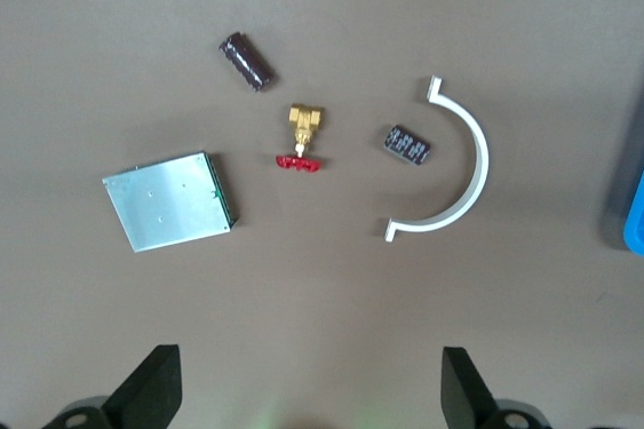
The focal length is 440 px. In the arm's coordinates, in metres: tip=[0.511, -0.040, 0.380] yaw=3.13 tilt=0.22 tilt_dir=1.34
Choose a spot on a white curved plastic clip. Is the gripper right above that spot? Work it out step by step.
White curved plastic clip: at (466, 201)
Going straight down, the gripper lands at: (345, 159)
Error right in the picture ≈ 0.142 m
Error up in the picture ≈ -0.046 m
Picture right, in the arm's axes = (cos(yaw), sin(yaw)) = (cos(3.13), sin(3.13)) = (-1.000, 0.012)
Picture up, in the arm's axes = (-sin(yaw), cos(yaw)) = (-0.012, -1.000)
Move = error right · picture right + error up · picture up = 0.142 · (-1.000, 0.012) + (-0.046) · (-0.012, -1.000) = (-0.141, 0.048) m
New position = tip + move = (0.511, -0.040) + (-0.141, 0.048) = (0.370, 0.008) m
Length of the move = √((-0.141)² + 0.048²) = 0.149 m
Lined up (within 0.02 m)? 0.149 ≥ 0.02, so no
